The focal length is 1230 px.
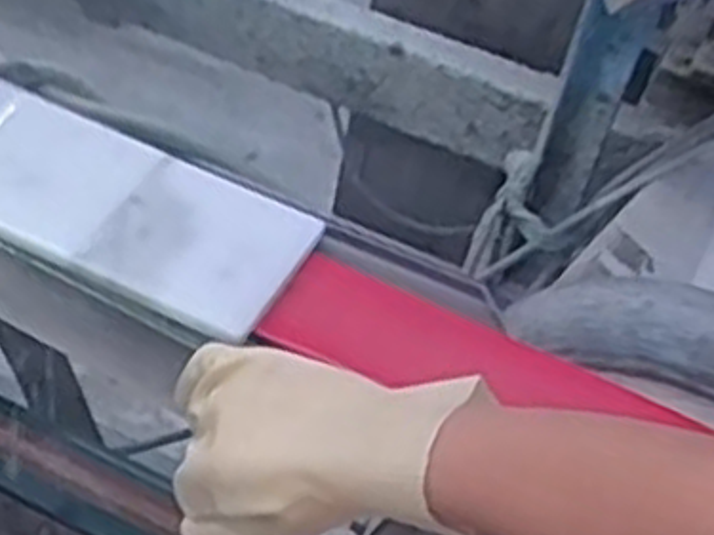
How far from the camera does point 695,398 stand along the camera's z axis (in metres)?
0.67

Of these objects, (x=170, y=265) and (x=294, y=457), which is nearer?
(x=294, y=457)

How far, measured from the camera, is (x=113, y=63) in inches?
78.77

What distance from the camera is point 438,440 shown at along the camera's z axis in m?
0.51

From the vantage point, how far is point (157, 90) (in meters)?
2.03

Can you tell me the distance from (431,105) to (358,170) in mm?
331

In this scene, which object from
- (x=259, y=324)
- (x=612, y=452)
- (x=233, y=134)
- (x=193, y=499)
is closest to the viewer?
(x=612, y=452)

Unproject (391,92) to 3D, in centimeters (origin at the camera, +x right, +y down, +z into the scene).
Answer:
(3.6, -18.9, 135.7)

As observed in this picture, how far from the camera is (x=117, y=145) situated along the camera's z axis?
69.1 centimetres

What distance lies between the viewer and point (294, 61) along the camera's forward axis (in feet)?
4.50

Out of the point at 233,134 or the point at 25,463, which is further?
the point at 233,134

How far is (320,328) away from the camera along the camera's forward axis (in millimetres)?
652

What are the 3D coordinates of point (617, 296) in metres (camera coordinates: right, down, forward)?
(0.152, 0.017, 0.735)

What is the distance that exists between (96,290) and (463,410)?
0.21 metres

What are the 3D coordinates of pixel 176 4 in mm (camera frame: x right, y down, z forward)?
(-203, -294, 1389)

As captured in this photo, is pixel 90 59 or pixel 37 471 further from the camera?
pixel 90 59

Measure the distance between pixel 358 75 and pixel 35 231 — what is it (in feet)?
2.48

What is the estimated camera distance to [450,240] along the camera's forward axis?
1.64 metres

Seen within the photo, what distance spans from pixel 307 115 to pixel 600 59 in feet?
2.89

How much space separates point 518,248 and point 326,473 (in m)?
0.65

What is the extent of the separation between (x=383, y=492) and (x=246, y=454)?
68 millimetres

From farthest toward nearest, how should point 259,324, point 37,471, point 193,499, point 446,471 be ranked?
1. point 37,471
2. point 259,324
3. point 193,499
4. point 446,471

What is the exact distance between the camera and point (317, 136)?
74.73 inches
